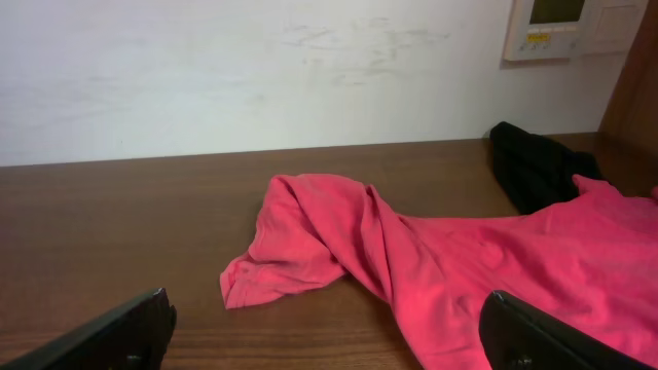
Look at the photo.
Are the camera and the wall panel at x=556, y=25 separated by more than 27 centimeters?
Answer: yes
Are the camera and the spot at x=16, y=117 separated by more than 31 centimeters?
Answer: yes
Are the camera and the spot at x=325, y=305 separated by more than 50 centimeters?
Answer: no
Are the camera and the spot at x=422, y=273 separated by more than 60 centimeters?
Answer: no
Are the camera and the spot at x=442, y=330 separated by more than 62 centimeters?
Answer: no
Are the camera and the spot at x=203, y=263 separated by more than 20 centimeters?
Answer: yes
